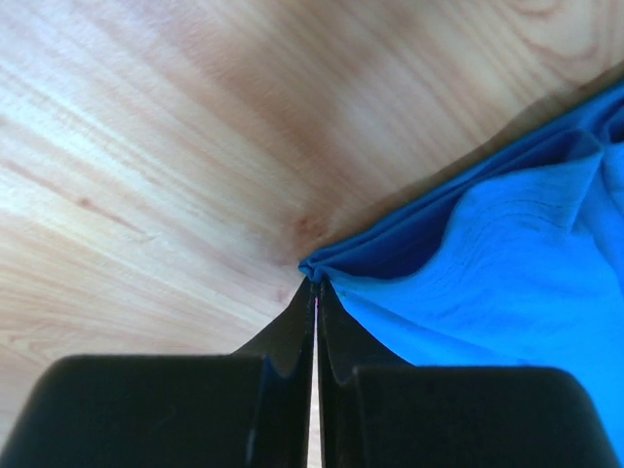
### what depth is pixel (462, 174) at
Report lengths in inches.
around 4.9 in

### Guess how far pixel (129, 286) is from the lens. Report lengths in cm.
around 14.0 cm

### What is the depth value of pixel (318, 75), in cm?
around 9.9 cm

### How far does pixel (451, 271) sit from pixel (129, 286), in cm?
around 12.0 cm

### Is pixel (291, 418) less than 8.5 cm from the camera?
yes

